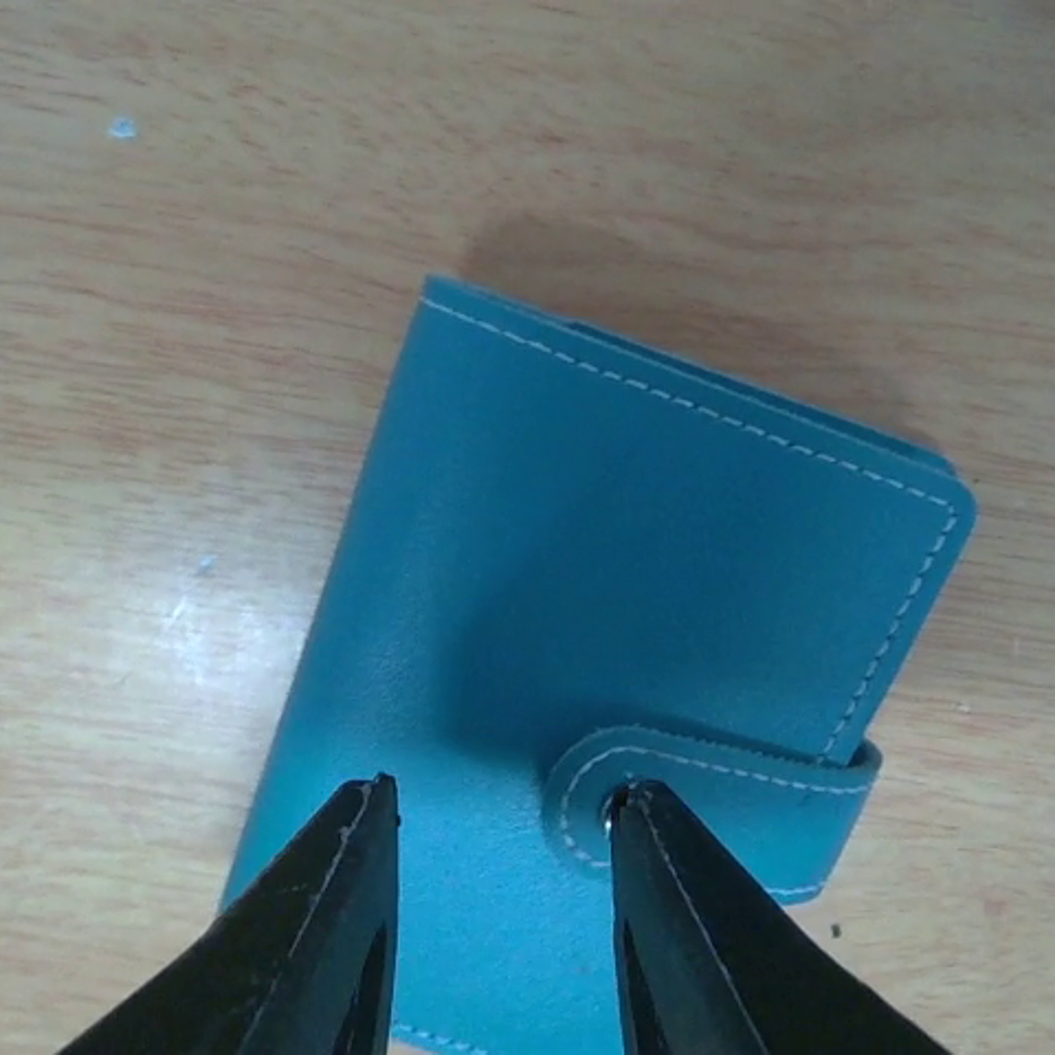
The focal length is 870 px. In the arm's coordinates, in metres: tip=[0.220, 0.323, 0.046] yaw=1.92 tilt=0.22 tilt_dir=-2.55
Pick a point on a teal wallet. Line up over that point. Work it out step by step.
Teal wallet: at (625, 565)
Where the gripper would land: (511, 757)
Error right in the image ≈ 0.014 m
Error up in the image ≈ 0.026 m
Image right, in the arm's axes = (cos(yaw), sin(yaw)) = (cos(1.92), sin(1.92)) = (-0.342, 0.940)
Image up, in the arm's axes = (-sin(yaw), cos(yaw)) = (-0.940, -0.342)
Move = error right × image right + error up × image up = 0.014 × (-0.342, 0.940) + 0.026 × (-0.940, -0.342) = (-0.029, 0.004) m
New position = tip + move = (0.220, 0.323) + (-0.029, 0.004) = (0.191, 0.327) m
Length of the move = √((-0.029)² + 0.004²) = 0.029 m
Lined up before moving (within 0.02 m)? 0.029 ≥ 0.02, so no
